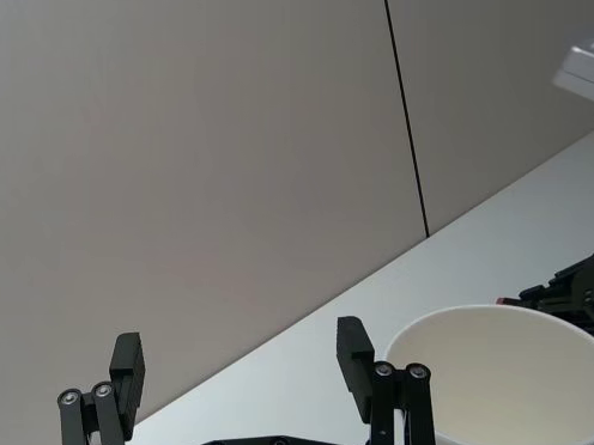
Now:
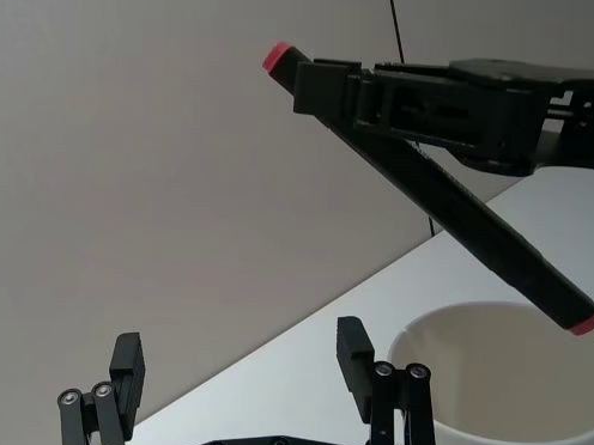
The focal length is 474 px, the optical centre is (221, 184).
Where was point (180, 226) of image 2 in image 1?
[177, 226]
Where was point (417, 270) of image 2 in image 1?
[417, 267]
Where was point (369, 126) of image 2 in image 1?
moved
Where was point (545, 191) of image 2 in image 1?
[546, 185]
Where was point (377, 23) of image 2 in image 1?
[376, 17]
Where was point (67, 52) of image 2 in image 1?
[60, 50]
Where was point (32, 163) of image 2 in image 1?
[27, 164]
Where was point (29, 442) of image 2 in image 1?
[28, 444]
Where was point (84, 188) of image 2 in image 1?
[79, 188]
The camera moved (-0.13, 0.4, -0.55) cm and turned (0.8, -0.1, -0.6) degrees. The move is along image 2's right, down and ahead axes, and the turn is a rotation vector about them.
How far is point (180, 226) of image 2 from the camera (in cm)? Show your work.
Same point in image 1: (177, 226)
Lens distortion: small
With the camera's turn undone = (177, 226) rotated by (-0.8, 0.1, 0.6) degrees = (177, 232)
Parallax in y = 232 - 226 = 6 px, too small to triangulate
Depth by eye: about 40.7 cm
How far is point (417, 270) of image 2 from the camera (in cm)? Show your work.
Same point in image 1: (417, 267)
Lens distortion: small
With the camera's turn undone = (417, 267) rotated by (-0.8, 0.1, 0.6) degrees = (418, 276)
Parallax in y = 276 - 270 = 6 px, too small to triangulate
Depth by eye: about 52.2 cm
